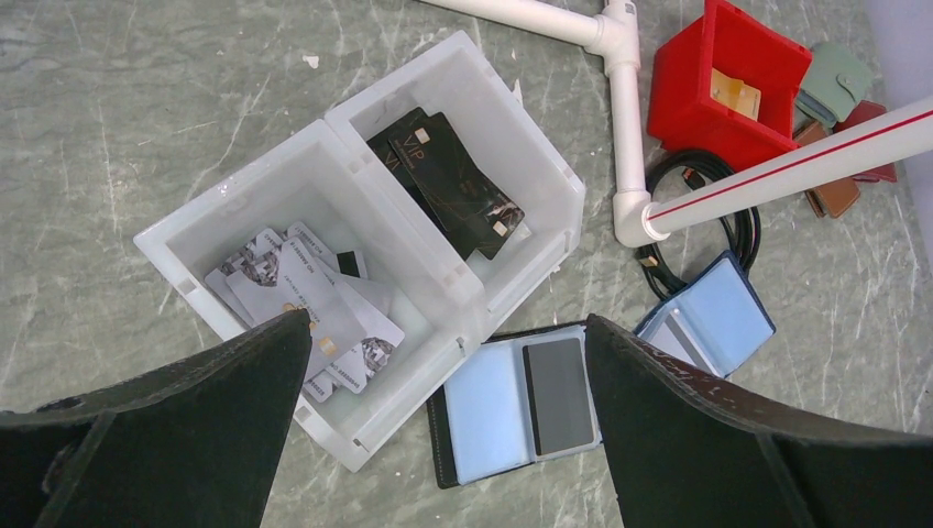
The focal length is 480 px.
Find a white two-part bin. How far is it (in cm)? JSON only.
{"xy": [319, 182], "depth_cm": 32.8}
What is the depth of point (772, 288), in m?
0.514
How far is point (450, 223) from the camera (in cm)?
37.0
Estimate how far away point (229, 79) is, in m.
0.340
